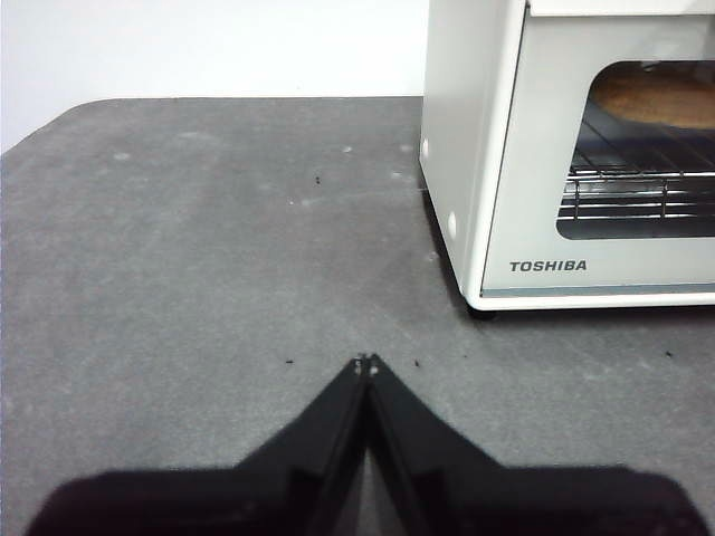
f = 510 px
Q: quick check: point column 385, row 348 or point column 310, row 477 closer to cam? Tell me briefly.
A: Pretty sure it's point column 310, row 477.
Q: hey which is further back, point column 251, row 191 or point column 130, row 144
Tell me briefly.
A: Looks like point column 130, row 144.
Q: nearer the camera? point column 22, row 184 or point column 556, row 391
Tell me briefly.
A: Going with point column 556, row 391.
